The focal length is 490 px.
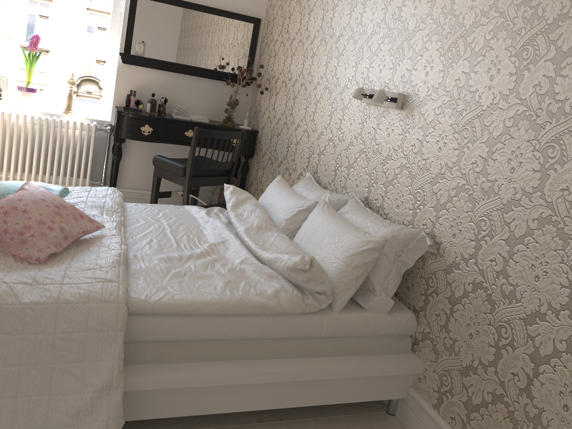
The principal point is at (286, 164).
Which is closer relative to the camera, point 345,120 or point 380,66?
point 380,66

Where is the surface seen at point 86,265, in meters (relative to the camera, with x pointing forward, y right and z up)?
(1.58, -0.64, -0.32)

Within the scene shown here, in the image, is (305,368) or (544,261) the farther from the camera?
(305,368)

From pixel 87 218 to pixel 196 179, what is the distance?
1.46m

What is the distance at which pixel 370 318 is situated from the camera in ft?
6.06

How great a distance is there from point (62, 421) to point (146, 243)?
775 mm

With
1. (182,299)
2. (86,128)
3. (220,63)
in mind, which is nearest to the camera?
(182,299)

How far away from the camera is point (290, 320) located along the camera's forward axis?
1724mm

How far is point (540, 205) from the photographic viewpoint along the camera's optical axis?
57.9 inches

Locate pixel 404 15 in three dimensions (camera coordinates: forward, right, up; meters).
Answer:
(2.25, 0.54, 0.68)

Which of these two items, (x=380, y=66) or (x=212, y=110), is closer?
(x=380, y=66)

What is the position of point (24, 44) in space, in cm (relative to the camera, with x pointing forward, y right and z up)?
(384, -204, 94)

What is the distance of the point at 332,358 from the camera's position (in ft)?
5.83

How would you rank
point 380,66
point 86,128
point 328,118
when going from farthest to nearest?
point 86,128 > point 328,118 > point 380,66

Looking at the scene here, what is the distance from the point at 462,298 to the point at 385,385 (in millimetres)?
463

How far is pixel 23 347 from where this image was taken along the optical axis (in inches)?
53.0

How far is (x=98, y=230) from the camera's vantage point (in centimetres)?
194

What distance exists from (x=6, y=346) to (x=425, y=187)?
1.52 metres

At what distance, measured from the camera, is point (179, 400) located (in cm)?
158

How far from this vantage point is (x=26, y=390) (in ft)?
4.37

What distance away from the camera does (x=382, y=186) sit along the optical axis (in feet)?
7.41

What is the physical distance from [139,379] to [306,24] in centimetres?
250

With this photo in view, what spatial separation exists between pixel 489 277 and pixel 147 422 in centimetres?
126
